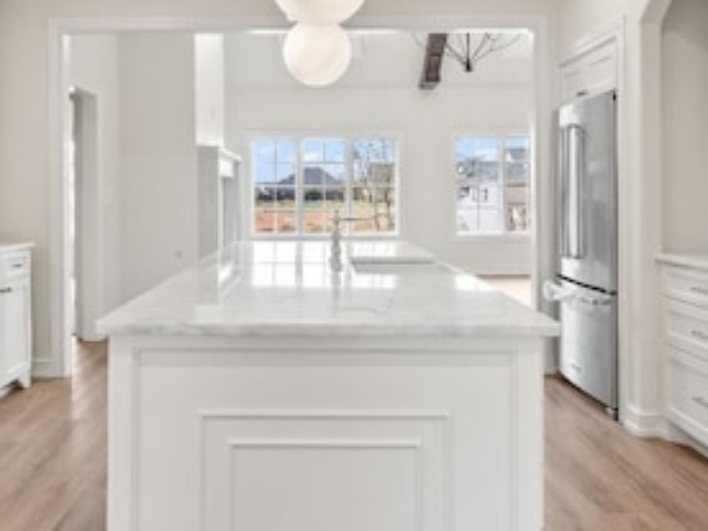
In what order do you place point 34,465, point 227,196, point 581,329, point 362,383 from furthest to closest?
point 227,196, point 581,329, point 34,465, point 362,383

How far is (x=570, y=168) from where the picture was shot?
4.72 meters

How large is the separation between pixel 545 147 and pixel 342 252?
2.23 m

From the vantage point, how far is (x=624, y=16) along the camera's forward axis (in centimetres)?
404

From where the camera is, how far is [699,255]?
13.2ft

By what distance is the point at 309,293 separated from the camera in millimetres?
2345

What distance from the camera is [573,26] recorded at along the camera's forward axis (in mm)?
4813

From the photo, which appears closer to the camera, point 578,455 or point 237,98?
point 578,455

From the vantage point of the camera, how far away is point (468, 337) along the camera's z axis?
1.89 meters

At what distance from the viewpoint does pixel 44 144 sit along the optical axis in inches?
196

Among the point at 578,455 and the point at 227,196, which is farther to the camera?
the point at 227,196

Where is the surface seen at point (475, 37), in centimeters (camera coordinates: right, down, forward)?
(172, -325, 1090)

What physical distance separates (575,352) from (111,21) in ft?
11.9

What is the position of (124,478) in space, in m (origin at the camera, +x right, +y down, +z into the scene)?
(-0.55, 0.50, 1.91)

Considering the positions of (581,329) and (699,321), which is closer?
(699,321)

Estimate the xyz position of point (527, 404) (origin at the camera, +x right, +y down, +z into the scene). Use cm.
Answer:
(41, 33, 194)

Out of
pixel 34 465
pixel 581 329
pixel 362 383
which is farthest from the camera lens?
pixel 581 329

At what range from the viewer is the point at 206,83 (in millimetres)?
7762

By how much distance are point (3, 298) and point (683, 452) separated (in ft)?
12.3

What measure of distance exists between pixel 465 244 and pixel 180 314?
989 cm

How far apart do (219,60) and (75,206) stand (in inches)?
122

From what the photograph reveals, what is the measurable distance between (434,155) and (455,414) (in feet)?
32.0

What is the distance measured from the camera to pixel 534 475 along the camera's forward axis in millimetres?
1953
